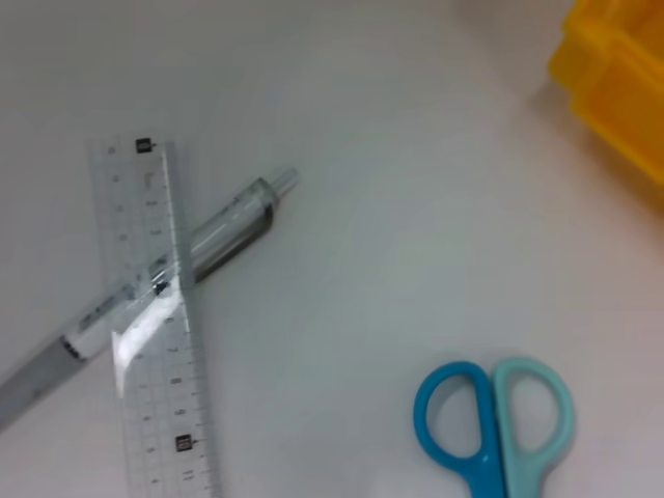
Question: Can you see a ruler? (Y/N)
Answer: Y

Question: Less than 30cm between the lens and the point at (470, 200)? (Y/N)
Answer: Y

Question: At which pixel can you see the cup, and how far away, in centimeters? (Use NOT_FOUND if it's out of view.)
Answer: NOT_FOUND

